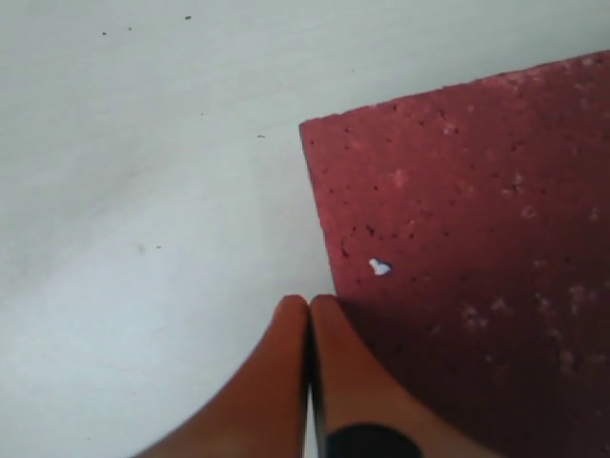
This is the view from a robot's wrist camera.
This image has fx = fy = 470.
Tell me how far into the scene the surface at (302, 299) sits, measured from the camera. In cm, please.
Relative to the camera, the surface at (302, 299) sits at a depth of 11.3 cm.

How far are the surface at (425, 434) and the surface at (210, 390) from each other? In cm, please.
Straight-line distance, the surface at (425, 434) to the surface at (210, 390): 11.1 cm.

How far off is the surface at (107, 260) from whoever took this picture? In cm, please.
The surface at (107, 260) lies at roughly 16.1 cm from the camera.

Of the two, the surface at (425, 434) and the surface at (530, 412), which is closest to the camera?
Of the surface at (425, 434) and the surface at (530, 412), nearest the camera position is the surface at (425, 434).

